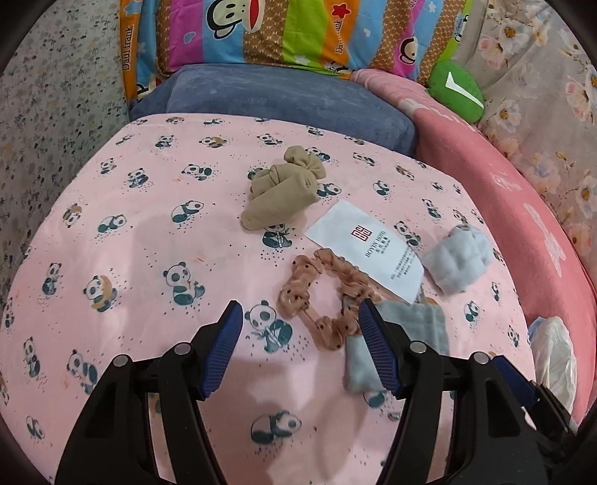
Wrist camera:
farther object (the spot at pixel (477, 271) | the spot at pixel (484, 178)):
The spot at pixel (484, 178).
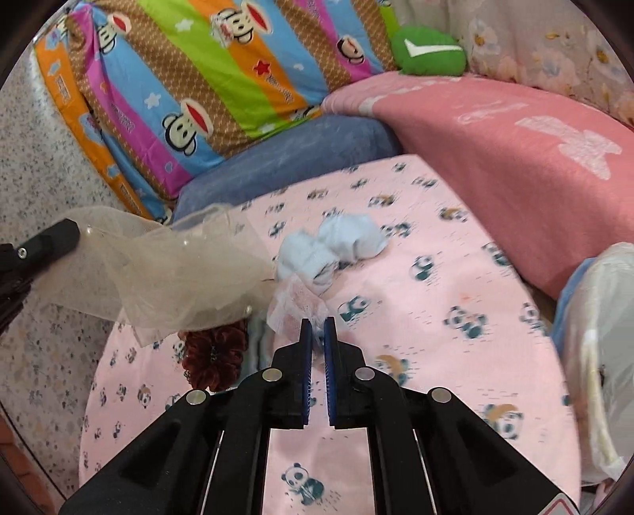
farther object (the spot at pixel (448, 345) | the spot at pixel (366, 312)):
The spot at pixel (366, 312).
